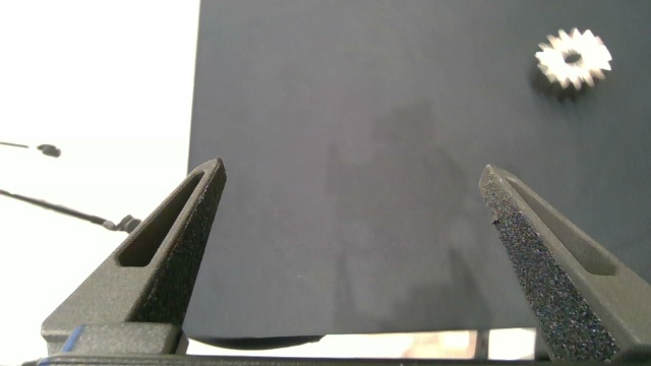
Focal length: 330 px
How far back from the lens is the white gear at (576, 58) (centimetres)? Around 28.1 cm
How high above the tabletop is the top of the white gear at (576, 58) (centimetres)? Around 3.0 cm
